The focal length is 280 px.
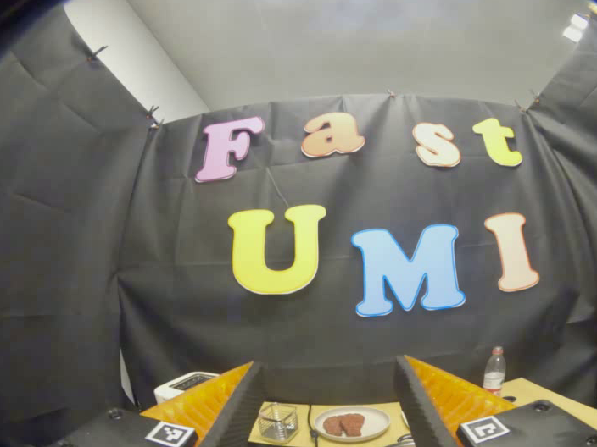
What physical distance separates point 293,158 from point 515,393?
1.277 metres

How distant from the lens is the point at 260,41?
1934 millimetres

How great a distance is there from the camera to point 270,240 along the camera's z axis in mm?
947

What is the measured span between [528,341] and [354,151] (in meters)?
1.068

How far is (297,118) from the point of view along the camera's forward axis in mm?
1138

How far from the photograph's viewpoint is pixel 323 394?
724 mm

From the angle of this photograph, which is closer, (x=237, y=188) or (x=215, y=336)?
(x=215, y=336)

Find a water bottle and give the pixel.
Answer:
[494,370]

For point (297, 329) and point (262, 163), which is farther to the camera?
point (262, 163)

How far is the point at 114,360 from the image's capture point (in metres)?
0.734

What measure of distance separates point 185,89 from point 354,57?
166.4 centimetres

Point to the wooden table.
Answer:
(533, 392)

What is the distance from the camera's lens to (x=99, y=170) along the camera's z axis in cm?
90.4

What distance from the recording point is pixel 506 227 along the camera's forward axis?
30.77 inches

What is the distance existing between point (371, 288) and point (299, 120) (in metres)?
0.847

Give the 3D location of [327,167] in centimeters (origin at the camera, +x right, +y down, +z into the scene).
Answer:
(10.9, -24.7, 101.5)

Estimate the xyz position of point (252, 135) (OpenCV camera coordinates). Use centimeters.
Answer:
(-21.0, -44.5, 114.3)

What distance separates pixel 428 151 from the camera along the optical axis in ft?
3.170

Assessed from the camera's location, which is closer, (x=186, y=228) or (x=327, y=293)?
(x=327, y=293)
